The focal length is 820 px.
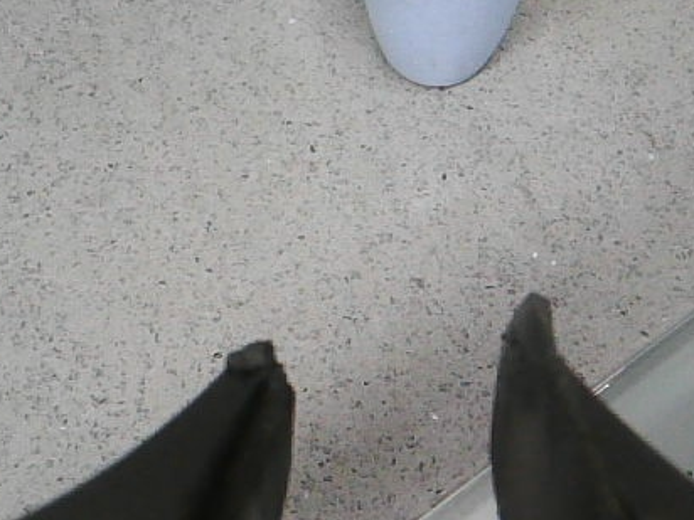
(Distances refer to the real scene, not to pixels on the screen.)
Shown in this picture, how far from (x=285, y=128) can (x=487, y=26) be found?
106 mm

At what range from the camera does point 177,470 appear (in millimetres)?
84

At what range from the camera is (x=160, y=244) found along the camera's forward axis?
368mm

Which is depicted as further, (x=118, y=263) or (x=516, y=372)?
(x=118, y=263)

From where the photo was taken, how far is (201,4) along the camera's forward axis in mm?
416

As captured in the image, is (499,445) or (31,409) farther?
(31,409)

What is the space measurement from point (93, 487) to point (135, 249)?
0.971 ft

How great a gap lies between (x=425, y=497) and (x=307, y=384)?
2.53 inches

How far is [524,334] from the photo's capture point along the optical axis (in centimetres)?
11.7

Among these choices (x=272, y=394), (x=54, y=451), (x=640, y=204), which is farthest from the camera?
(x=640, y=204)

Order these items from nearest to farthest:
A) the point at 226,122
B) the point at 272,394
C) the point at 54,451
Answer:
the point at 272,394
the point at 54,451
the point at 226,122

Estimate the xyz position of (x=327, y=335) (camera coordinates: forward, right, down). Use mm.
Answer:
(348, -8, 32)

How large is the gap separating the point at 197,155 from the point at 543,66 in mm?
170

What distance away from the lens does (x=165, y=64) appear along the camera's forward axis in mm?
403

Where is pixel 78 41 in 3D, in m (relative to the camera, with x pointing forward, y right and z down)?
(0.411, -0.130, -0.107)

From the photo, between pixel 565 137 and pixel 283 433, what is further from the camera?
pixel 565 137

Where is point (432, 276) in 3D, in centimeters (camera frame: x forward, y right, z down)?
(35.5, 3.7, 0.7)

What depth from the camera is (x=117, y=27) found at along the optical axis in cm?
41.2

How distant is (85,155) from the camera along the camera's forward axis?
386 mm

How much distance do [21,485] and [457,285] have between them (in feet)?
0.616

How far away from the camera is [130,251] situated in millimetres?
367

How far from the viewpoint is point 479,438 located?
1.079 ft
